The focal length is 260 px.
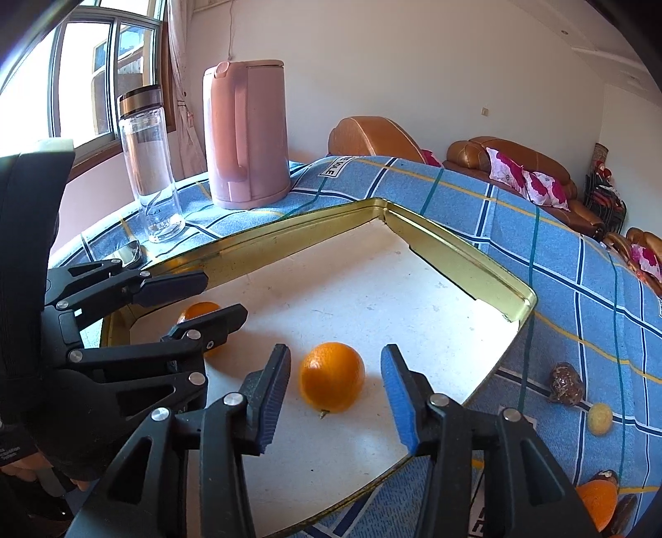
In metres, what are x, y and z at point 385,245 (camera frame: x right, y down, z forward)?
(0.053, -0.042, 0.260)

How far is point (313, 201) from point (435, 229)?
0.630 feet

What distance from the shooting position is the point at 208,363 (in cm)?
15.5

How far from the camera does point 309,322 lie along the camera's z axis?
0.188m

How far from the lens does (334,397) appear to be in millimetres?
118

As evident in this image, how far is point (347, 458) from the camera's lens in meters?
0.113

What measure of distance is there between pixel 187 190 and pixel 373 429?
0.454 meters

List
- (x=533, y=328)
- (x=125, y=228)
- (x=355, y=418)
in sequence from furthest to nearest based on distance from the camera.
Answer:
(x=125, y=228), (x=533, y=328), (x=355, y=418)

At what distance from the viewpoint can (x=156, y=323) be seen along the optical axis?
173 millimetres

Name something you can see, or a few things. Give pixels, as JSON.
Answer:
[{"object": "small yellow fruit", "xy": [600, 418]}, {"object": "brown fruit", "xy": [564, 383]}]

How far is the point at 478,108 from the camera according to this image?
5.977 ft

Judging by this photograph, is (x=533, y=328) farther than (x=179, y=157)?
No

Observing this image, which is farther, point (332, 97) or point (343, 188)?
point (332, 97)

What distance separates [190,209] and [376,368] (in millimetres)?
374

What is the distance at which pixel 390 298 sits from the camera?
0.686 feet

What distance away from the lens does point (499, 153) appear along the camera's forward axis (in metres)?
1.762

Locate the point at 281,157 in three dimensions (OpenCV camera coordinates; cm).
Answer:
(-8.1, -19.5, 35.0)

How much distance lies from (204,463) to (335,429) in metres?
0.095
